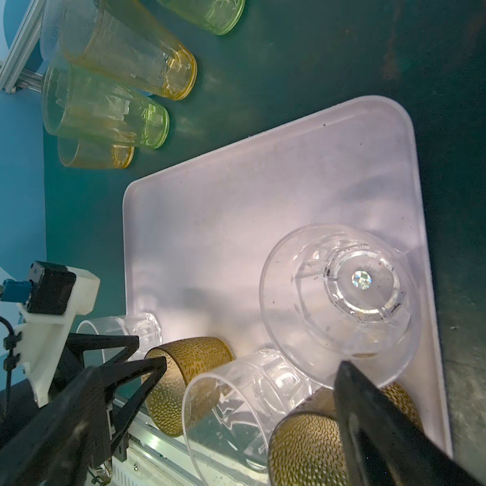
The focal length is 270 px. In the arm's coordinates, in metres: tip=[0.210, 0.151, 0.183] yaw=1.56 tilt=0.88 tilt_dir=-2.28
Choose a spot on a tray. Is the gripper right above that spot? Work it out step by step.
Tray: at (329, 167)
Where the gripper would land: (353, 299)
Offset right in the image ≈ -0.015 m
Offset up in the image ≈ 0.103 m
Image right, in the arm's axes = (cos(yaw), sin(yaw)) = (cos(1.56), sin(1.56)) = (0.011, 1.000)
Image up, in the arm's axes = (-sin(yaw), cos(yaw)) = (-1.000, 0.011)
Move = offset right · image right + offset up · image up = -0.015 · (0.011, 1.000) + 0.103 · (-1.000, 0.011) = (-0.103, -0.014) m
Target = tip + move = (0.210, 0.151) + (-0.103, -0.014) = (0.107, 0.137) m
Distance to move = √((-0.103)² + (-0.014)²) = 0.104 m
Lined up (within 0.02 m)? 0.104 ≥ 0.02, so no
